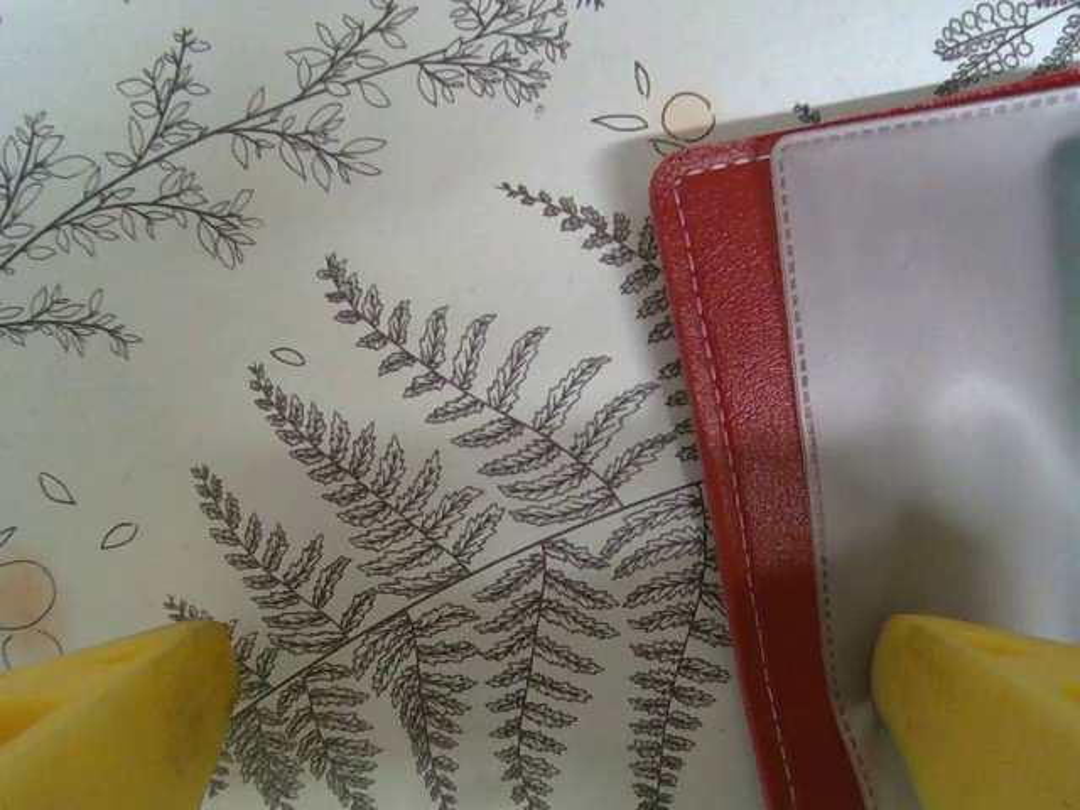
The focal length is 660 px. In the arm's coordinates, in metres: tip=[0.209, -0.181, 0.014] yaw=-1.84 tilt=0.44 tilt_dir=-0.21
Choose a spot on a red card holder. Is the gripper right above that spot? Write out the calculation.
Red card holder: at (714, 210)
Going straight down, the gripper lands at: (559, 635)
Gap right in the picture ≈ 0.022 m
Gap up in the picture ≈ 0.060 m
Picture right, in the arm's axes = (cos(yaw), sin(yaw)) = (cos(-1.84), sin(-1.84)) = (-0.266, -0.964)
Picture up, in the arm's axes = (-sin(yaw), cos(yaw)) = (0.964, -0.266)
Move = gap right · picture right + gap up · picture up = 0.022 · (-0.266, -0.964) + 0.060 · (0.964, -0.266) = (0.052, -0.037) m
New position = tip + move = (0.209, -0.181) + (0.052, -0.037) = (0.261, -0.218) m
Length of the move = √(0.052² + (-0.037)²) = 0.064 m
Lined up (within 0.02 m)? 0.064 ≥ 0.02, so no
